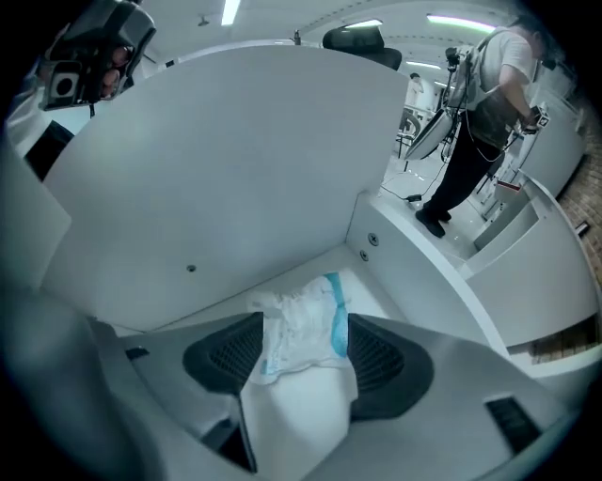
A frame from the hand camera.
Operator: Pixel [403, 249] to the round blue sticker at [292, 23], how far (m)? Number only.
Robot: Can't see any round blue sticker.
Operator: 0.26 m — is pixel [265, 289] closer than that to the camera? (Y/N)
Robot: Y.
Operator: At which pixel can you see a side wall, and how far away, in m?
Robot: [400, 283], 0.121 m
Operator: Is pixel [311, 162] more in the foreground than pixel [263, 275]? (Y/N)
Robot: Y.
